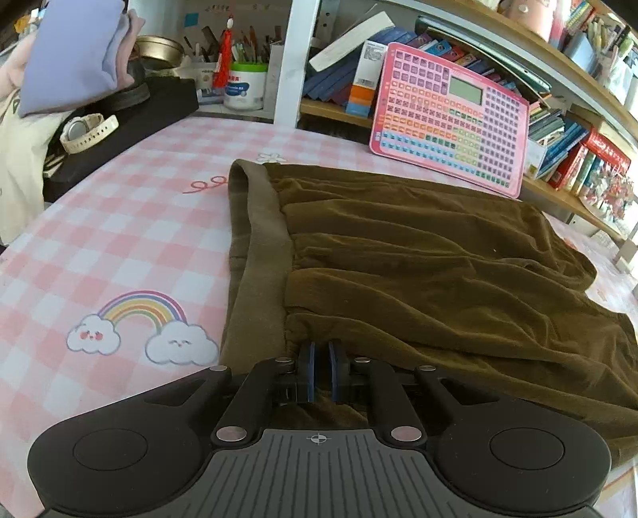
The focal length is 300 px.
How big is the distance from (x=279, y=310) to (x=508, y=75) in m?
0.60

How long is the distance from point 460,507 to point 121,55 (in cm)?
51.6

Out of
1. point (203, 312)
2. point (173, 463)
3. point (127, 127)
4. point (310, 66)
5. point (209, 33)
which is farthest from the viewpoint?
point (209, 33)

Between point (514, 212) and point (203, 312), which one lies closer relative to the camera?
point (203, 312)

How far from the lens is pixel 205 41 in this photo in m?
0.51

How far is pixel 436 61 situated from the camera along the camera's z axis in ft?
1.28

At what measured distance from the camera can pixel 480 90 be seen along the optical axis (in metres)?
0.41

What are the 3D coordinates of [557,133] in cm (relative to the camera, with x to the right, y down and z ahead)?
(52.6, -31.4, 44.7)

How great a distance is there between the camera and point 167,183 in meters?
0.28

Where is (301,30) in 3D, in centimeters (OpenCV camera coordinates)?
(-3.0, -38.7, 35.3)

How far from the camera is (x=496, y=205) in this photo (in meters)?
0.37

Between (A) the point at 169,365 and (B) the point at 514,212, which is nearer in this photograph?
(A) the point at 169,365

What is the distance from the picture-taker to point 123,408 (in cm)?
6.0

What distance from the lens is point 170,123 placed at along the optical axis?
416mm

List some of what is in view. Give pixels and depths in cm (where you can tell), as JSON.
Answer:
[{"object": "lighter waistband", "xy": [259, 255], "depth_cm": 18.7}, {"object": "pink keyboard toy", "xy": [450, 120], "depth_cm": 42.4}, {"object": "pink checked desk mat", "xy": [119, 239], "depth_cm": 20.7}, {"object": "watch", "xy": [87, 130]}]

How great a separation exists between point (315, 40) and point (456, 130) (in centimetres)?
30.6

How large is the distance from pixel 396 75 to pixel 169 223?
0.41m

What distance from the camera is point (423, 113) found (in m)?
0.42
